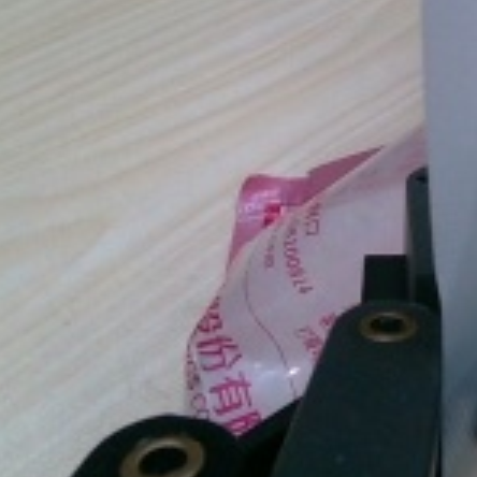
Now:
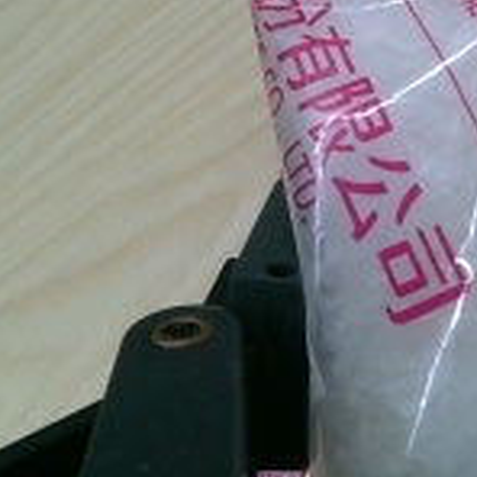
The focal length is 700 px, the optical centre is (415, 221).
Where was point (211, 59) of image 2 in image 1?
[92, 100]
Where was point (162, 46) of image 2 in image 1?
[45, 79]
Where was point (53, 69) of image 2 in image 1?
out of view
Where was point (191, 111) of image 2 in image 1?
[69, 142]
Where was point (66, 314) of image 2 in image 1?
out of view
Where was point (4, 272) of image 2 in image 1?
out of view
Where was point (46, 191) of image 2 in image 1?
out of view
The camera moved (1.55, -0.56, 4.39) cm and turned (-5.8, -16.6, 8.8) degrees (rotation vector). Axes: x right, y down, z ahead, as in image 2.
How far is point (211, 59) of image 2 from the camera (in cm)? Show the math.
Same point in image 1: (92, 100)
Lens distortion: small
With the camera's turn undone = (92, 100) rotated by (5.8, 16.6, -8.8) degrees = (292, 72)
Disparity in x = 292 - 211 = 81 px
Pixels from centre = 292 - 415 = -123 px
Depth = (focal length * move right - pixels from centre * move ahead) / disparity = (700 * 1.55 - (-123) * 4.39) / 81 = (1085 - (-539.97)) / 81 = 1624.97 / 81 = 20.1 cm
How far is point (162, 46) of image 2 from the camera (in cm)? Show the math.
Same point in image 1: (45, 79)
Lens distortion: small
With the camera's turn undone = (45, 79) rotated by (5.8, 16.6, -8.8) degrees = (250, 61)
Disparity in x = 250 - 162 = 88 px
Pixels from centre = 250 - 415 = -165 px
Depth = (focal length * move right - pixels from centre * move ahead) / disparity = (700 * 1.55 - (-165) * 4.39) / 88 = (1085 - (-724.35)) / 88 = 1809.35 / 88 = 20.6 cm
